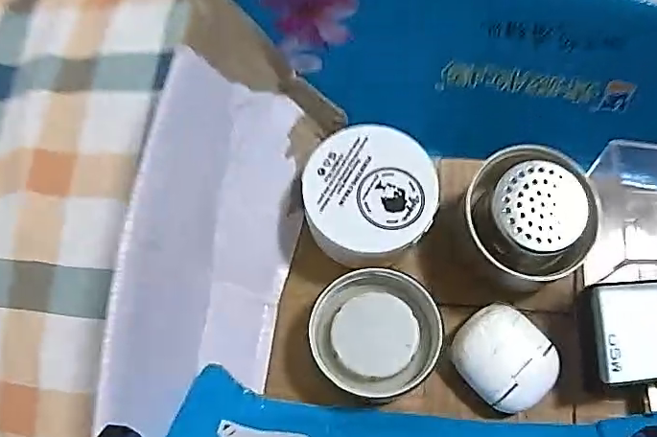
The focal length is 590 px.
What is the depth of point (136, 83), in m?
0.332
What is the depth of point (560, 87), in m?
0.284
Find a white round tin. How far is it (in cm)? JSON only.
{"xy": [368, 199], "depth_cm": 27.6}
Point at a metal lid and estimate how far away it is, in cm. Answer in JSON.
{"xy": [373, 334], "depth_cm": 27.3}
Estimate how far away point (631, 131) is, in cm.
30.2
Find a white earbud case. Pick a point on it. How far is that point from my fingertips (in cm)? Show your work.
Where the fingertips would meet: at (381, 412), depth ≈ 13.1 cm
White earbud case: at (503, 356), depth ≈ 27.7 cm
Ahead = object depth − fingertip depth = 27.7 − 13.1 = 14.6 cm
Right of the fingertips ≈ 5.8 cm
Down from the fingertips ≈ 1.2 cm
Straight-line distance = √(ahead² + right² + down²) = √(14.6² + 5.8² + 1.2²) = 15.8 cm
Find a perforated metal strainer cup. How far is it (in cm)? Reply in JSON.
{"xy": [531, 216], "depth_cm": 26.4}
